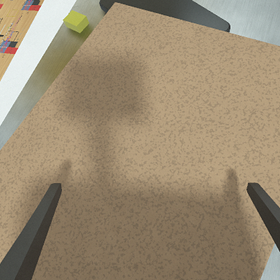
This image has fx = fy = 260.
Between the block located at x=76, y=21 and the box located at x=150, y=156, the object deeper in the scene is the block.
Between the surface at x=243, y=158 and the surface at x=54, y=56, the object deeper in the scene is the surface at x=54, y=56.
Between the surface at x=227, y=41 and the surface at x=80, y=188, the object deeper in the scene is the surface at x=227, y=41.
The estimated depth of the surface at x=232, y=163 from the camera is 15 cm.
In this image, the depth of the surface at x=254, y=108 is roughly 16 cm.
